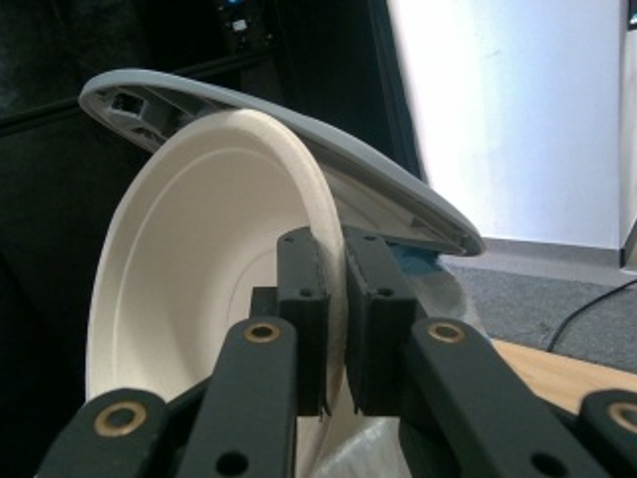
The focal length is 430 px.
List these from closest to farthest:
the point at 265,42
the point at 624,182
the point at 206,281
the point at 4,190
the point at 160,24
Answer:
the point at 206,281 < the point at 4,190 < the point at 160,24 < the point at 265,42 < the point at 624,182

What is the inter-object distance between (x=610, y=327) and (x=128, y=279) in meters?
1.546

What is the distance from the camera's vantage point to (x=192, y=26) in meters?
1.331

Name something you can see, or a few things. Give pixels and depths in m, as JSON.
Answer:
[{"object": "lid", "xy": [331, 140], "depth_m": 0.146}]

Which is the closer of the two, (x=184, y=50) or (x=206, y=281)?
(x=206, y=281)

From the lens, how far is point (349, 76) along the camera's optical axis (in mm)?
1447

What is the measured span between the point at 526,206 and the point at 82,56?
1.601m

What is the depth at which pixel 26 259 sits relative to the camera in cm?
108.5

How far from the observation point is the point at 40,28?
41.87 inches

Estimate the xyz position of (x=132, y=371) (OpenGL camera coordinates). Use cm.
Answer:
(-7.9, -5.6, -17.7)

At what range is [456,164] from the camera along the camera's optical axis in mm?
1800

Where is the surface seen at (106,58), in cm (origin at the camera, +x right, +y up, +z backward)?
(-60.5, 51.3, -118.6)

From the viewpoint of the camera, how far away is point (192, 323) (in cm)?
19.3

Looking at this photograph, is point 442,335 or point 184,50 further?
point 184,50

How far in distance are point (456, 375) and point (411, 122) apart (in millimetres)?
1812

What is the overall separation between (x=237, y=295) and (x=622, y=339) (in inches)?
58.09

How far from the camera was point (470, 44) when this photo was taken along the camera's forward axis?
1.549 m

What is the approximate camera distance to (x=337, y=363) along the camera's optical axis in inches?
3.50
